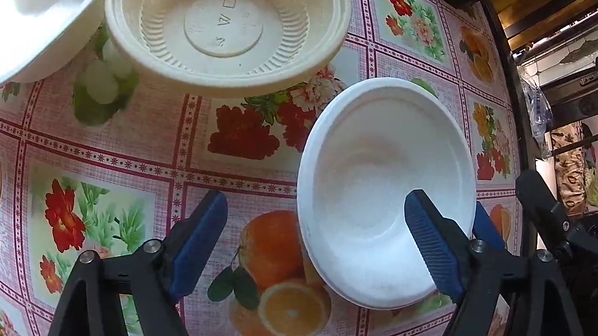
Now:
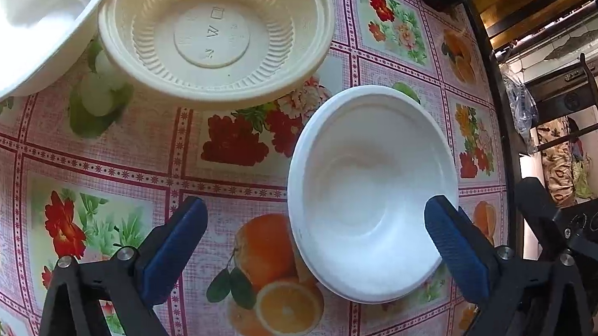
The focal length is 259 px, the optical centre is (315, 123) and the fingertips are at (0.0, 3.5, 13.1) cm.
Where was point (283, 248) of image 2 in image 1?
[291, 247]
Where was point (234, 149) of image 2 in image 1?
[243, 141]
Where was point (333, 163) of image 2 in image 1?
[346, 159]
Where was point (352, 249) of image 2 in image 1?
[362, 251]
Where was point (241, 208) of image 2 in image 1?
[248, 203]
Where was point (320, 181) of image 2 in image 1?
[332, 177]
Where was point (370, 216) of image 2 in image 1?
[382, 216]
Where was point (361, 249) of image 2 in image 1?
[371, 251]
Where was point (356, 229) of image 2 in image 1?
[367, 230]
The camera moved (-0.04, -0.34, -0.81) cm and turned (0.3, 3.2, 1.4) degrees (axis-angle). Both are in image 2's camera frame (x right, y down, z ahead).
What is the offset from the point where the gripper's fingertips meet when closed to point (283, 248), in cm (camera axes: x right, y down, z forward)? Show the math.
In image 1: (291, 247)
Lens distortion: small
With the camera's turn undone = (291, 247) rotated by (-0.3, -3.2, -1.4) degrees = (279, 250)
Shift in x = 279 - 283 = -4 px, too small to triangulate
Depth by eye ≈ 14.6 cm
Right of the camera ≈ -1.9 cm
Down from the camera ≈ 7.7 cm
From the fingertips = (right, down, depth) - fingertips = (-1.9, 7.7, 14.6) - (0.0, 3.5, 13.1) = (-1.9, 4.2, 1.5) cm
Between the fingers? no
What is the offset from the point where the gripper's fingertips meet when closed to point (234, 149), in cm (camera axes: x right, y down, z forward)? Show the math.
In image 1: (243, 141)
Lens distortion: small
With the camera's turn undone = (243, 141) rotated by (-0.3, -3.2, -1.4) degrees = (228, 145)
Shift in x = 228 - 234 = -6 px, too small to triangulate
Depth by eye ≈ 15.0 cm
Right of the camera ≈ -4.9 cm
Down from the camera ≈ 1.6 cm
From the fingertips = (right, down, depth) - fingertips = (-4.9, 1.6, 15.0) - (0.0, 3.5, 13.1) = (-4.9, -1.9, 1.9) cm
Between the fingers? no
